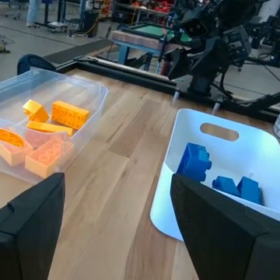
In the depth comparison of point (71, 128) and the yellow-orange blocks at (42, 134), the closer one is the yellow-orange blocks at (42, 134).
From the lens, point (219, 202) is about 0.084 metres away.
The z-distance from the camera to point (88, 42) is 4.545 metres.
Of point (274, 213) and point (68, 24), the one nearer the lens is point (274, 213).
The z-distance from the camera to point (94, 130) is 0.430 metres.
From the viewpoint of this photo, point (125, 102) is 0.596 metres away.
